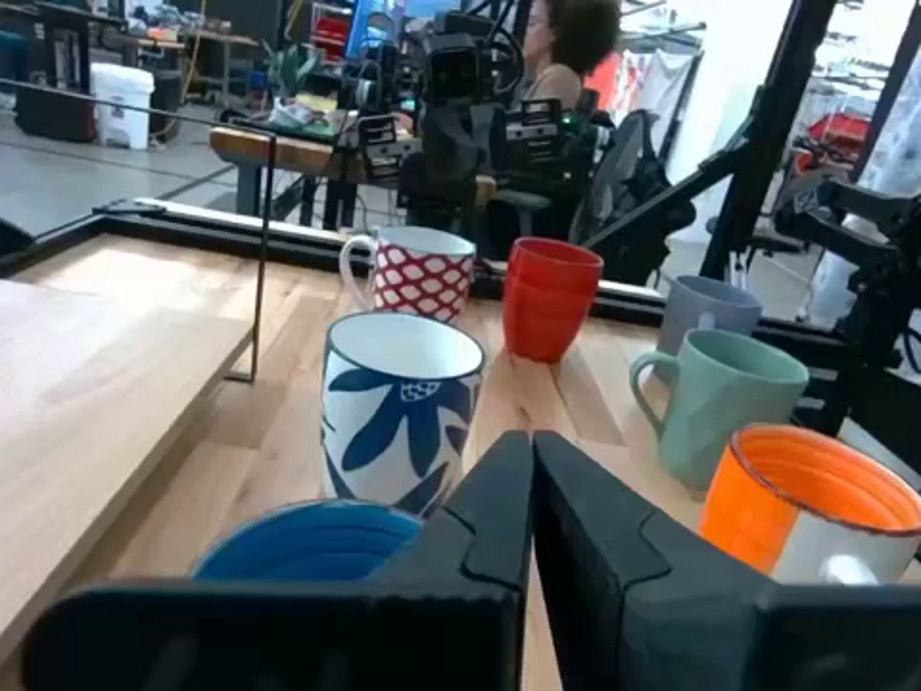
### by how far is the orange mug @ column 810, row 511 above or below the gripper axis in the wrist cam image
95 mm down

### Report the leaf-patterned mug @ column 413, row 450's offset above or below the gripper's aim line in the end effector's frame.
97 mm down

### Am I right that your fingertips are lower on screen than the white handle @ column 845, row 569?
no

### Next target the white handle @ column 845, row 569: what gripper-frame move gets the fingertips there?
139 mm right, then 115 mm down, then 111 mm forward

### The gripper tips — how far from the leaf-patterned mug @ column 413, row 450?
roughly 209 mm

